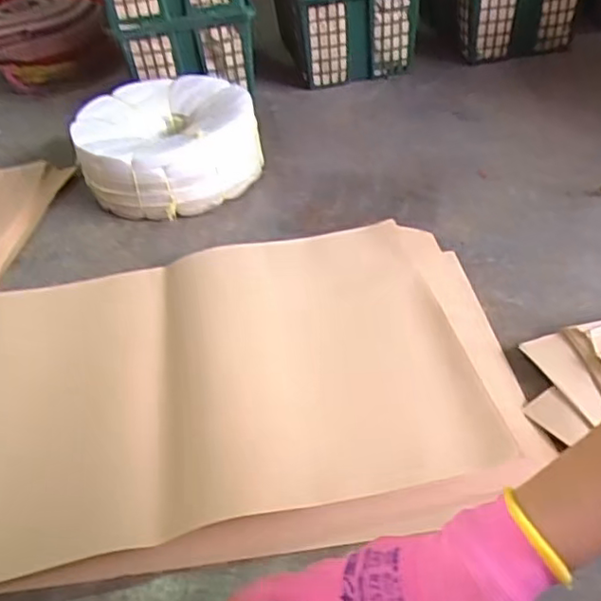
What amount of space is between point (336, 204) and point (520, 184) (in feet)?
1.104

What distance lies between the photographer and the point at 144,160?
3.489 feet

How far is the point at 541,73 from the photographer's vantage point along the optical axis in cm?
161.1

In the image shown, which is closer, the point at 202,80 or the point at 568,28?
the point at 202,80

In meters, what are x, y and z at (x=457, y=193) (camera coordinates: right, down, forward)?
(0.286, -0.195, 1.143)

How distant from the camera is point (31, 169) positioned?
1.294 m

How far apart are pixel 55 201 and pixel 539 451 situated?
0.958 m

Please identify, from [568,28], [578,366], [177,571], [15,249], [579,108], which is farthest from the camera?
[568,28]

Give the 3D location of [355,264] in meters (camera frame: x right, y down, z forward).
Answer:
(0.081, -0.052, 0.917)

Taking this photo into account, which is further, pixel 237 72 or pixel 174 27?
pixel 237 72

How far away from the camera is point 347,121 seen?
140.9 cm

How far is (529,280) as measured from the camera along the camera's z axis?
91.4 cm

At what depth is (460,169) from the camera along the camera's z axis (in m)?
1.223

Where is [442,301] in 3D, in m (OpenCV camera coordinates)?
(0.196, 0.002, 0.867)

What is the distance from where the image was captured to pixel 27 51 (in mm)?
1642

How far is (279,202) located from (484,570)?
88.6 cm

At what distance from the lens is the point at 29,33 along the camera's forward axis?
1.627 metres

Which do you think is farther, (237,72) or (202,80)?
(237,72)

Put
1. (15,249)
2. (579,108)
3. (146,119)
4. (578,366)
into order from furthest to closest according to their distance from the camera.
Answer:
(579,108) > (146,119) > (15,249) > (578,366)

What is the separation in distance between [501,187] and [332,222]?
0.321 m

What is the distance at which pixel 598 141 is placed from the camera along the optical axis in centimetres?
122.3

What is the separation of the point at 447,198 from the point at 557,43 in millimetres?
832

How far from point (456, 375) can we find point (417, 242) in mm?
307
